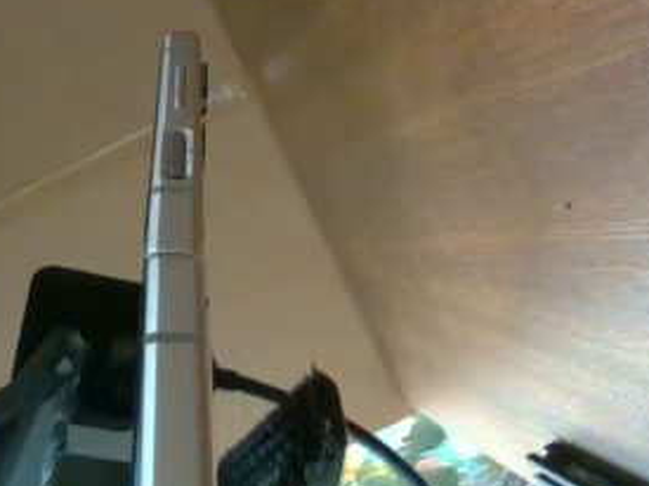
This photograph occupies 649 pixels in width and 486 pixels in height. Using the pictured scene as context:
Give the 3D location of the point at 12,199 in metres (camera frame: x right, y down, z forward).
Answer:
(-0.327, -0.047, 0.767)

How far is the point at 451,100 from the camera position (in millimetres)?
430

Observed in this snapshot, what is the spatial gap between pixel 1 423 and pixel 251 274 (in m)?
0.677

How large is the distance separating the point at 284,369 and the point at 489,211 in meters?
0.429

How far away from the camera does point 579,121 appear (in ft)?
1.101

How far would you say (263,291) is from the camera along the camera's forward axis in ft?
2.707

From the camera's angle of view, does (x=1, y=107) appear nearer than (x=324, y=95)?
No

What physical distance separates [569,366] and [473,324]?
114 mm

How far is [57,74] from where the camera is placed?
77.4cm

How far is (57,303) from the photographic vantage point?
22.1 centimetres

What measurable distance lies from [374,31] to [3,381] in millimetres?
546

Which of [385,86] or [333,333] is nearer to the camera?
[385,86]

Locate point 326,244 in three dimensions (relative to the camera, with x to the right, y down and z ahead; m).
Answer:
(-0.001, 0.002, 0.842)

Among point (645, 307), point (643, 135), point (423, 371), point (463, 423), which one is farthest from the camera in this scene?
point (423, 371)

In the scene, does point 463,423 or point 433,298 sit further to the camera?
point 463,423

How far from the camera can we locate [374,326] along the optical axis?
2.668ft

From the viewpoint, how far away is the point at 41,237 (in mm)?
775

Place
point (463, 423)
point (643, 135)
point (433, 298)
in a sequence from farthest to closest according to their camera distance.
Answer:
point (463, 423), point (433, 298), point (643, 135)

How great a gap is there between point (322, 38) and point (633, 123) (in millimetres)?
301

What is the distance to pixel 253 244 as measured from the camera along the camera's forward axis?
823 mm

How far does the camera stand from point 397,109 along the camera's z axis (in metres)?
0.502

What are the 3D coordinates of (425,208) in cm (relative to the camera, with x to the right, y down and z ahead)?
(6.4, -2.2, 53.0)

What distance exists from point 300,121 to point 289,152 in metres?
0.092
